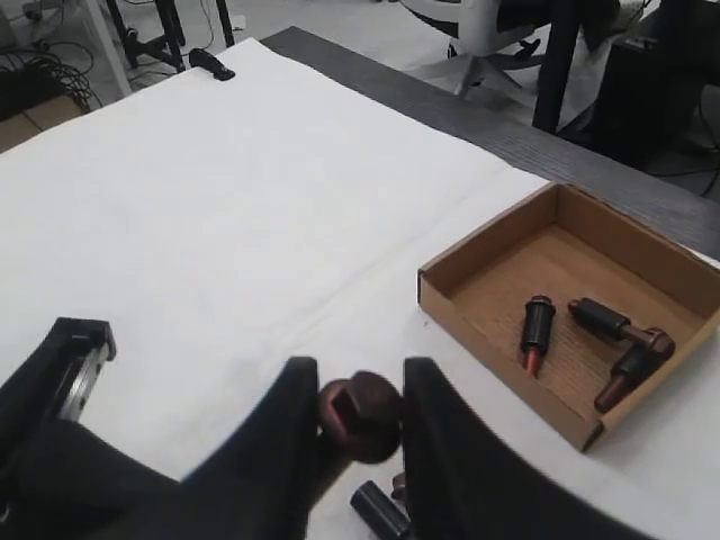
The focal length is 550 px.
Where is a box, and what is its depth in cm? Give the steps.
Position in the image: (495, 324)
Opposite edges: (493, 219), (666, 377)
Size in the image = √((666 - 493)² + (377 - 219)²) = 234 px
Real size ≈ 15.6 cm
Distance = focal length × real size / size in the image = 550 × 15.6 / 234 = 36.7 cm
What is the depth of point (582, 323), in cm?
39.4
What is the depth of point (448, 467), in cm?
7.6
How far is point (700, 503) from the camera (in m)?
0.31
